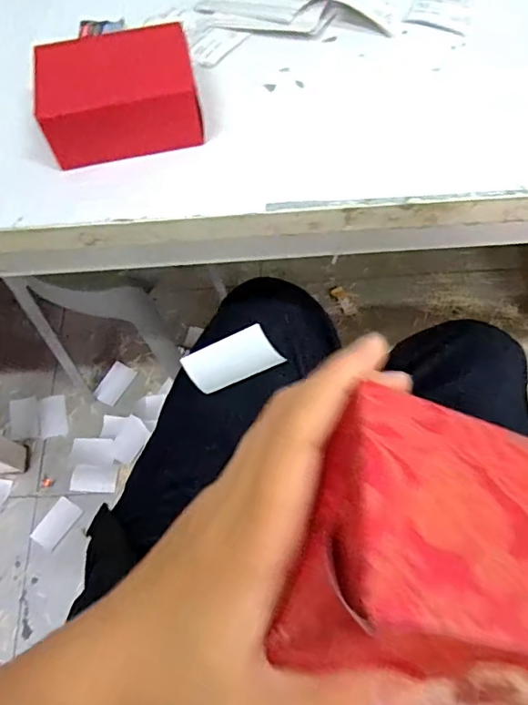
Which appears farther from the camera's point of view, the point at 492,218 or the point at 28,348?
the point at 28,348

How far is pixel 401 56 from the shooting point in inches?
16.40

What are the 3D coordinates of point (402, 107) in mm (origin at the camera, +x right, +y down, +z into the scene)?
(106, -187, 398)

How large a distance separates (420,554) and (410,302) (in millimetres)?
1051

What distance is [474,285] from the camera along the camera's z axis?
3.729ft

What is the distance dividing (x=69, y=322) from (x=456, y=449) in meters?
1.167

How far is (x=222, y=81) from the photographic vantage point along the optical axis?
1.330 feet

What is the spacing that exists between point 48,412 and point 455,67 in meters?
0.954

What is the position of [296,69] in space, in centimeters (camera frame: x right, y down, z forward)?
(2.6, -22.4, 41.3)

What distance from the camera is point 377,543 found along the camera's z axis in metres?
0.128

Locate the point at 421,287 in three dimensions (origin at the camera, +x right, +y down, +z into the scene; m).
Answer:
(0.352, -0.145, 1.162)

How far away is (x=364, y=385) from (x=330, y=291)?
1010mm

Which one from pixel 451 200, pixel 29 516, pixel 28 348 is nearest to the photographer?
pixel 451 200

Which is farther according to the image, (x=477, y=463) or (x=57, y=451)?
(x=57, y=451)

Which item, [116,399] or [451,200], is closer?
[451,200]

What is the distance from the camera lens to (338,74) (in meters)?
0.411

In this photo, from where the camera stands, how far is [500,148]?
372 millimetres

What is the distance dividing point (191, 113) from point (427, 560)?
1.090 feet

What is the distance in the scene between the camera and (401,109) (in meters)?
0.398

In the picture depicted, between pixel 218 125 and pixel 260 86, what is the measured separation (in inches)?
2.06

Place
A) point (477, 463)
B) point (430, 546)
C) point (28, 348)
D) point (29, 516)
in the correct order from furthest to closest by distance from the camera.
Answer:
point (28, 348), point (29, 516), point (477, 463), point (430, 546)

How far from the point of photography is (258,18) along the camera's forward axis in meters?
0.426

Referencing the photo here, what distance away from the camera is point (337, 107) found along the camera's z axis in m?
0.400
